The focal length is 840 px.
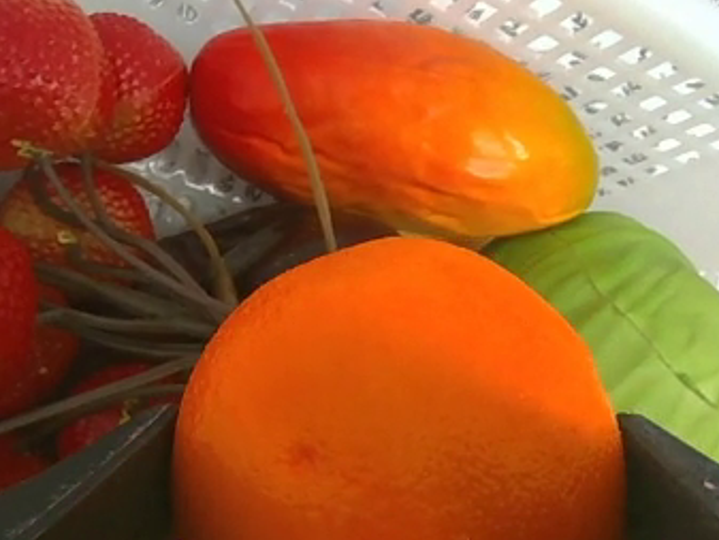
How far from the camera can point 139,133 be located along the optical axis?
0.21 metres

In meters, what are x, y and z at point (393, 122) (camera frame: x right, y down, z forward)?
(0.009, -0.035, 0.205)

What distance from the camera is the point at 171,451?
139 mm

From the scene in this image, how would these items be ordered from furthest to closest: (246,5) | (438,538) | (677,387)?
(246,5) > (677,387) > (438,538)

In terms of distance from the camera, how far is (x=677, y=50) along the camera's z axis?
22.0cm

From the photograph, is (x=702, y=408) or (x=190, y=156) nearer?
(x=702, y=408)

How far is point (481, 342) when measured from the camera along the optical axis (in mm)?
117

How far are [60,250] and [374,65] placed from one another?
0.09 metres

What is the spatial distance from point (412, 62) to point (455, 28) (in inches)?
0.90

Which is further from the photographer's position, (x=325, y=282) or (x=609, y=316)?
(x=609, y=316)

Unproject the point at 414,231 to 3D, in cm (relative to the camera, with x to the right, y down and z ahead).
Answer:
(1.5, -1.0, 22.7)

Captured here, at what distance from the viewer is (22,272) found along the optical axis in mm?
169

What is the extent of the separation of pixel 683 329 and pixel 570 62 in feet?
0.26

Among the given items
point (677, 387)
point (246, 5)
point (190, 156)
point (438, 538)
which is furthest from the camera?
point (190, 156)

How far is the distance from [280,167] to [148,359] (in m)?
0.06

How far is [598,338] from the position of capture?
206 mm

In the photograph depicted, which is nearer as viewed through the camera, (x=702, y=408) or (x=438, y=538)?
(x=438, y=538)

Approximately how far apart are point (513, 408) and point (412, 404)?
14mm

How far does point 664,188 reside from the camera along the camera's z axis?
11.25 inches

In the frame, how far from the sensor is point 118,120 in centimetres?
20.3

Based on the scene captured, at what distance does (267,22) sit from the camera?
226 millimetres

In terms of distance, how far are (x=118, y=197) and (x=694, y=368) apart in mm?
148

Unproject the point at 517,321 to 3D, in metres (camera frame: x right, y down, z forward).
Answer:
(0.023, 0.008, 0.121)
